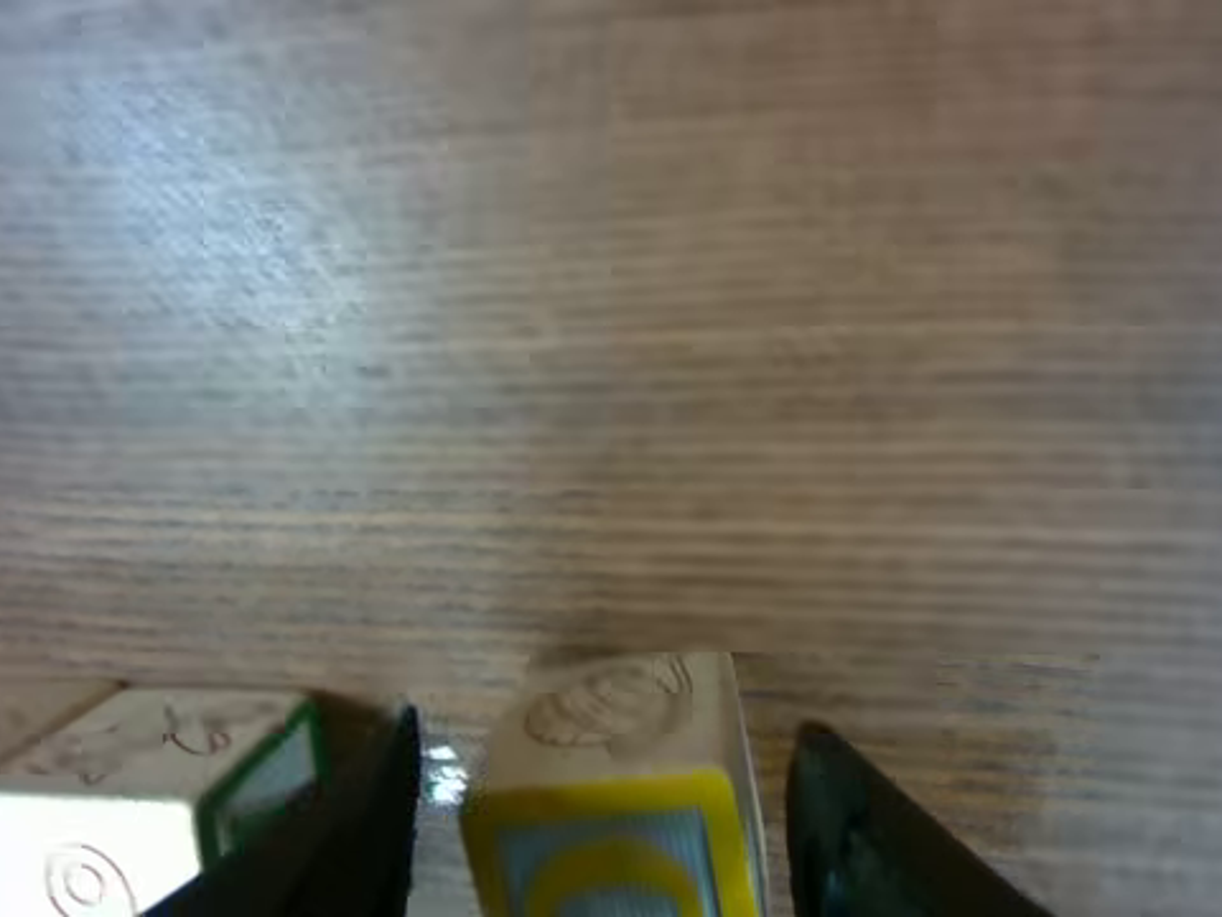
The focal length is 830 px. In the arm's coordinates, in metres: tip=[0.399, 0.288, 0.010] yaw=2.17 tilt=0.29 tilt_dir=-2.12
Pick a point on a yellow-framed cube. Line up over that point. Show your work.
Yellow-framed cube: pixel (612, 790)
Spot straight below the gripper: (601, 759)
Offset right in the picture ≈ 0.003 m
Offset up in the picture ≈ 0.008 m (measured in the arm's xy plane; from this camera angle, the point appears below the landing spot)
Picture right, in the arm's axes = (cos(yaw), sin(yaw)) = (cos(2.17), sin(2.17)) = (-0.564, 0.826)
Picture up, in the arm's axes = (-sin(yaw), cos(yaw)) = (-0.826, -0.564)
Move = offset right * picture right + offset up * picture up = 0.003 * (-0.564, 0.826) + 0.008 * (-0.826, -0.564) = (-0.008, -0.002) m
Target = tip + move = (0.399, 0.288) + (-0.008, -0.002) = (0.391, 0.286) m
Distance to move = sqrt((-0.008)^2 + (-0.002)^2) = 0.008 m
Lined up already (within 0.02 m)? 0.008 < 0.02, so yes
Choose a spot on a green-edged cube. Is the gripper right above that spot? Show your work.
Green-edged cube: pixel (154, 790)
Spot straight below the gripper: (601, 759)
Offset right in the picture ≈ -0.051 m
Offset up in the picture ≈ -0.003 m
Picture right, in the arm's axes = (cos(yaw), sin(yaw)) = (cos(2.17), sin(2.17)) = (-0.564, 0.826)
Picture up, in the arm's axes = (-sin(yaw), cos(yaw)) = (-0.826, -0.564)
Move = offset right * picture right + offset up * picture up = -0.051 * (-0.564, 0.826) + (-0.003) * (-0.826, -0.564) = (0.031, -0.040) m
Target = tip + move = (0.399, 0.288) + (0.031, -0.040) = (0.430, 0.248) m
Distance to move = sqrt(0.031^2 + (-0.040)^2) = 0.051 m
Lined up (within 0.02 m)? 0.051 >= 0.02, so no
